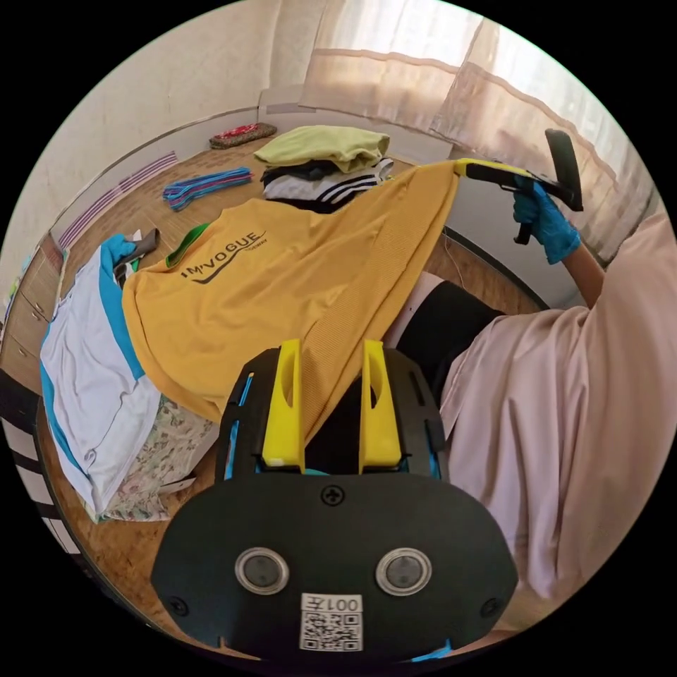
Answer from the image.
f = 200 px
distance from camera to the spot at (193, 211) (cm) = 47
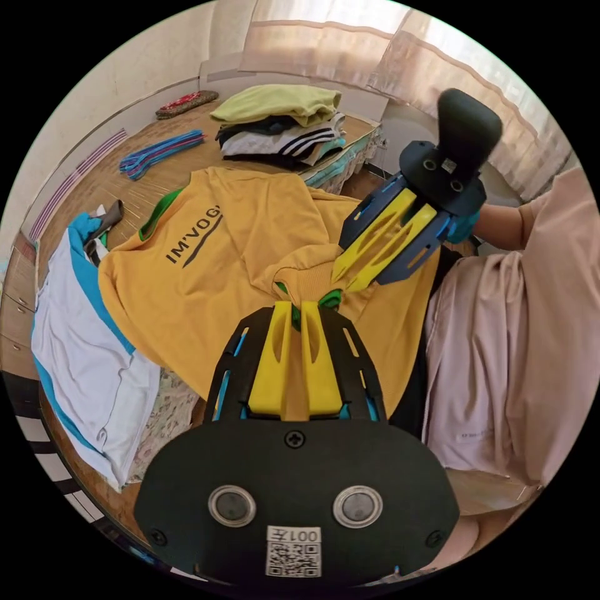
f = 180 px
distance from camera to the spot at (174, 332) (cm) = 21
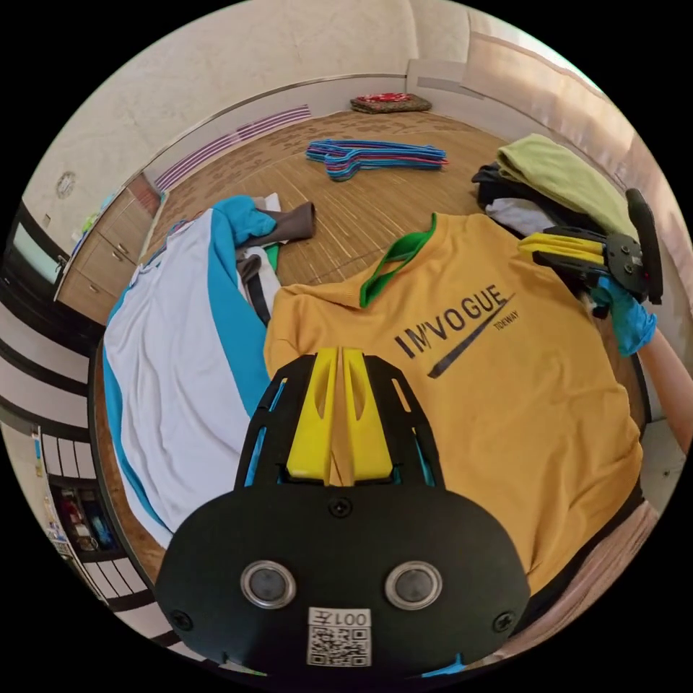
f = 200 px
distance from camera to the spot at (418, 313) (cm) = 25
